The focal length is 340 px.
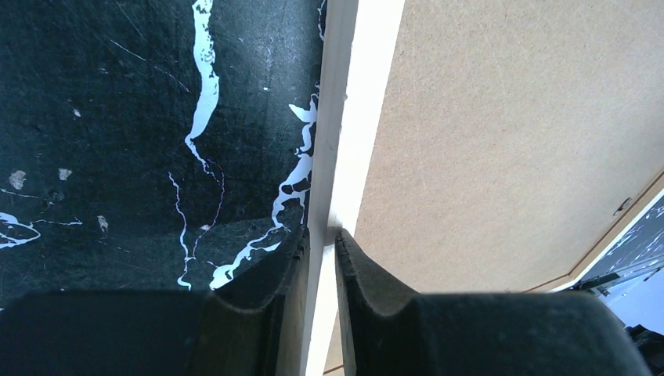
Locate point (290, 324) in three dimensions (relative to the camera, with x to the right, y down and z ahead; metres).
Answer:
(-0.009, 0.034, 0.087)

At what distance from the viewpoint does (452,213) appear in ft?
0.639

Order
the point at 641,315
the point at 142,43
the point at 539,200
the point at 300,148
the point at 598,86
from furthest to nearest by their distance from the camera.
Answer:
the point at 641,315 → the point at 539,200 → the point at 598,86 → the point at 300,148 → the point at 142,43

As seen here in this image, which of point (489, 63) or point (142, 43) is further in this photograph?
point (489, 63)

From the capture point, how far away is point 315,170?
0.143 m

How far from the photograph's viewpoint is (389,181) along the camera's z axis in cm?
15.5

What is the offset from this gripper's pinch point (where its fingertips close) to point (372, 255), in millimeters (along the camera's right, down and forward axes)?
(29, 19, 42)

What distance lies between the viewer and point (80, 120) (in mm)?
98

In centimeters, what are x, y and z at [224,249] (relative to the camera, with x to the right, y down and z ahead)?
(-4.7, 2.7, 15.7)

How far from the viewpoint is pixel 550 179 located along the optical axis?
215mm

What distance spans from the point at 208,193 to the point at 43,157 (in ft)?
0.171

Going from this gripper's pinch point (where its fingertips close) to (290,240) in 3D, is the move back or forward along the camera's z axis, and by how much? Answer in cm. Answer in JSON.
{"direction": "back", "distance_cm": 2.9}

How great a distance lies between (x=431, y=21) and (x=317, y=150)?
0.061 meters

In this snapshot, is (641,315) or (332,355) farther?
(641,315)

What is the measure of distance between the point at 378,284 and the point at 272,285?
2.6cm

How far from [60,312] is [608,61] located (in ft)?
0.720

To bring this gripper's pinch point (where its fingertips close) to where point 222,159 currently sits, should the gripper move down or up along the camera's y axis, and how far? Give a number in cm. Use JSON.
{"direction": "up", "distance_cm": 3.0}

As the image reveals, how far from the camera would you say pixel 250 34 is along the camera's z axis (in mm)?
102

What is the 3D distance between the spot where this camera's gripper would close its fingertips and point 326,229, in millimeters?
3

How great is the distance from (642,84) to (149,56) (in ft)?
0.802

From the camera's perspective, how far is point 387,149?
5.57 inches

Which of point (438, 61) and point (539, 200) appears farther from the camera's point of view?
point (539, 200)

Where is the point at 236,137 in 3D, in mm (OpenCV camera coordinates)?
(-32, -19, 122)

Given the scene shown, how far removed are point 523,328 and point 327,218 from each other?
0.379 feet

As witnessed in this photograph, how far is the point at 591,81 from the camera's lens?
0.544 ft

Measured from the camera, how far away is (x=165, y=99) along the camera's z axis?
0.340 feet

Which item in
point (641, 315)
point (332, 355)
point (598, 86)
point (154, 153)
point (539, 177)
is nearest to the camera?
point (154, 153)
